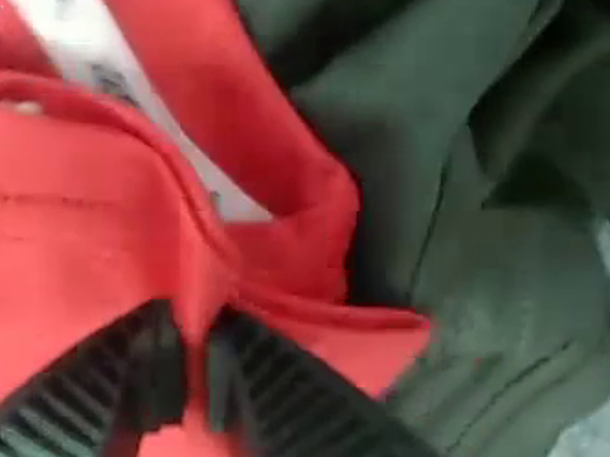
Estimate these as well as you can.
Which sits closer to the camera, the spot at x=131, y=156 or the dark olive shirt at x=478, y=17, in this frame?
The spot at x=131, y=156

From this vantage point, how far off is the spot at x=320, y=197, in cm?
14.8 cm

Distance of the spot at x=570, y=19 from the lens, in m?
0.164 m

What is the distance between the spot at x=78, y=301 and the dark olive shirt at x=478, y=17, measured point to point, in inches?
3.4 in

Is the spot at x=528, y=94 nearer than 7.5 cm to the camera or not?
No

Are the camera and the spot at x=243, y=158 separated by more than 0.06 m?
Yes

